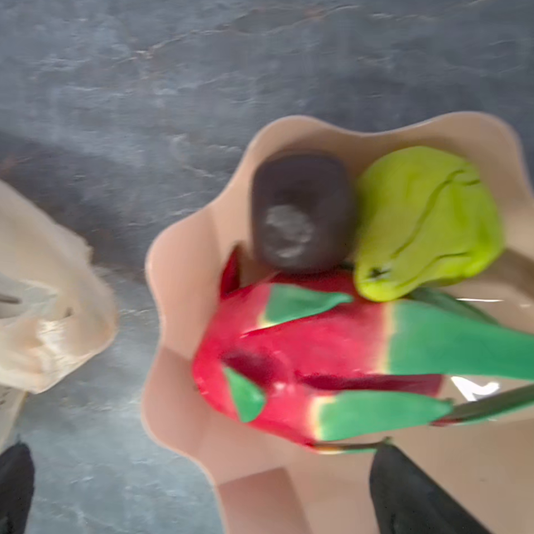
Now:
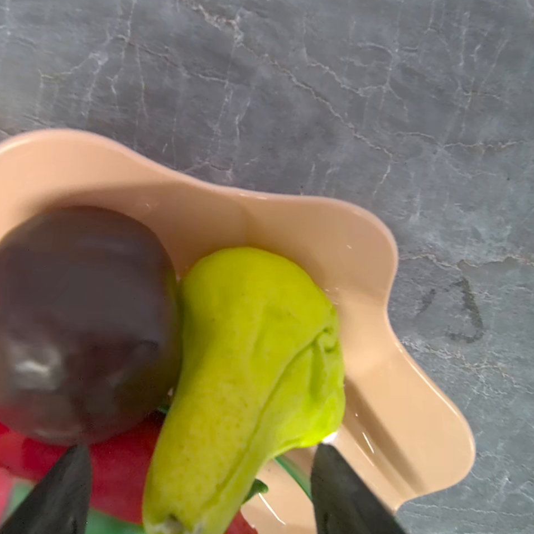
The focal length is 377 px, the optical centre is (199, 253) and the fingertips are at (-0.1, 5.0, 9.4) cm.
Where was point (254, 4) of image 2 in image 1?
[399, 44]
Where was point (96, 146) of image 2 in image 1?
[298, 120]
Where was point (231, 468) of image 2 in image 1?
[402, 246]
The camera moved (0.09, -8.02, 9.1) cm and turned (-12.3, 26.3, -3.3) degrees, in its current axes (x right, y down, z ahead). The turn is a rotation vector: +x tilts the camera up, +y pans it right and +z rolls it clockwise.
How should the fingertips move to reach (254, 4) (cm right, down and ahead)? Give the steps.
In image 1: (399, 44)
Lens distortion: small, but non-square pixels can throw off triangulation
Depth by eye ≈ 15.9 cm
Right of the camera ≈ 2.3 cm
Down from the camera ≈ -9.9 cm
From the fingertips = (right, down, depth) − fingertips = (2.3, -9.9, 15.9) − (-0.1, 5.0, 9.4) = (2.4, -14.9, 6.5) cm
Between the fingers? no
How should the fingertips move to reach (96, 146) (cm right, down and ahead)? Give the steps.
In image 1: (298, 120)
Lens distortion: small, but non-square pixels can throw off triangulation
Depth by eye ≈ 9.8 cm
Right of the camera ≈ -2.7 cm
Down from the camera ≈ -2.6 cm
From the fingertips = (right, down, depth) − fingertips = (-2.7, -2.6, 9.8) − (-0.1, 5.0, 9.4) = (-2.6, -7.6, 0.4) cm
Between the fingers? no
